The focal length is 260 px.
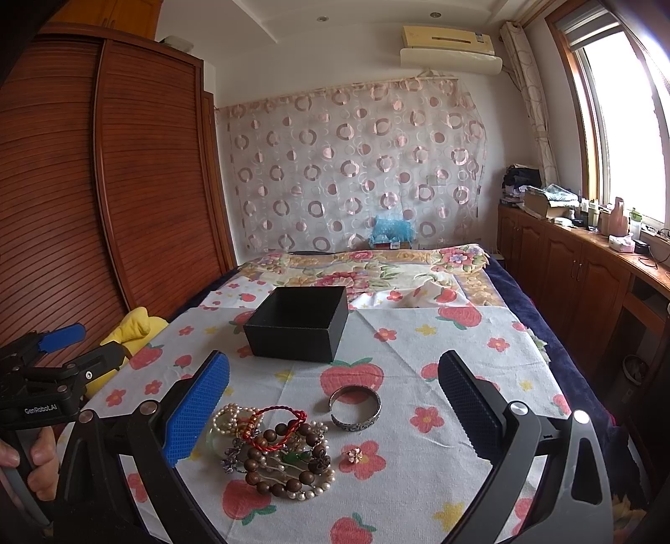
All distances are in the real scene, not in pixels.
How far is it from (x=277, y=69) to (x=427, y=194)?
1776mm

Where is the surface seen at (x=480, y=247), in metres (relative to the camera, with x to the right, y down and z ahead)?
(0.837, -0.198, 1.303)

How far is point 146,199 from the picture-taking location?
84.7cm

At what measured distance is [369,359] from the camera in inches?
13.26

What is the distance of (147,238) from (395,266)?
1.217 metres

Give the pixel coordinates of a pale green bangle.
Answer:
(210, 437)

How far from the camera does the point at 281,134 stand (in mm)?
1939

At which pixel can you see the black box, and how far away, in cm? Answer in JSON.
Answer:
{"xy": [299, 329], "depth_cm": 32.6}

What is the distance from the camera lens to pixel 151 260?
2.963 feet

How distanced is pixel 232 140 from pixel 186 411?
99.64 inches

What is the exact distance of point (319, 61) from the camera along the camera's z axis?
1.635m

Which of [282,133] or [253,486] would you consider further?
[282,133]

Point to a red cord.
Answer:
[278,423]

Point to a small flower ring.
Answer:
(354, 454)

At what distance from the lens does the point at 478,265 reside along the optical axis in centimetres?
119.3

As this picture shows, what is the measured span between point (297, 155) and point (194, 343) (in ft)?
6.528

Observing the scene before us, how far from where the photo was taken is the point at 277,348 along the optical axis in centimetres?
34.9

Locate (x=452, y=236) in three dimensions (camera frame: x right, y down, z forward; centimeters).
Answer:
(101.5, -38.9, 203.0)

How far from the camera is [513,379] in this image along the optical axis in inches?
9.78

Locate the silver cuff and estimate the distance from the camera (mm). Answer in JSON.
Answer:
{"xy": [354, 408], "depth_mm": 263}

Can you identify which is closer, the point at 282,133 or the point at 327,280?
the point at 327,280

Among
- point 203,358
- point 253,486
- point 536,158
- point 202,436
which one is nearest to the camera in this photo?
point 253,486

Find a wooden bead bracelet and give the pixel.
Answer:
(284, 465)
